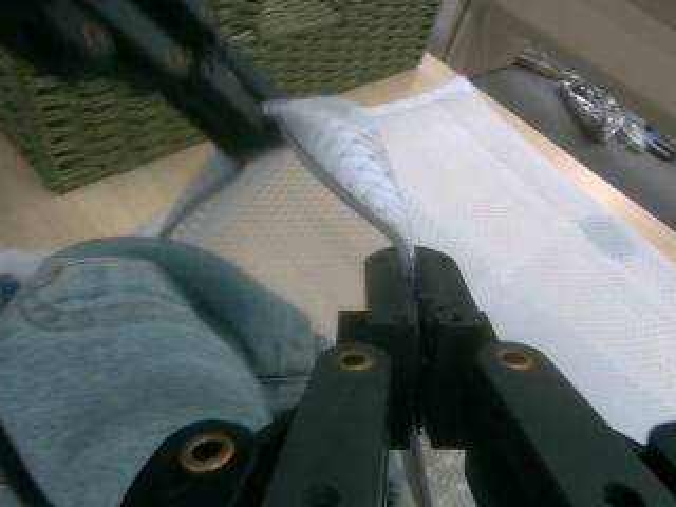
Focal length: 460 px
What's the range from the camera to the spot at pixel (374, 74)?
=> That's 43.7 centimeters.
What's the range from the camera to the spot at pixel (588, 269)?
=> That's 34.5 centimeters.
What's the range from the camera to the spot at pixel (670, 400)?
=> That's 28.3 centimeters.
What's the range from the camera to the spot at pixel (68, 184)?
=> That's 28.0 centimeters.
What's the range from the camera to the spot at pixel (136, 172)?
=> That's 30.5 centimeters.
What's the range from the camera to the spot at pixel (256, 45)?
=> That's 31.3 centimeters.
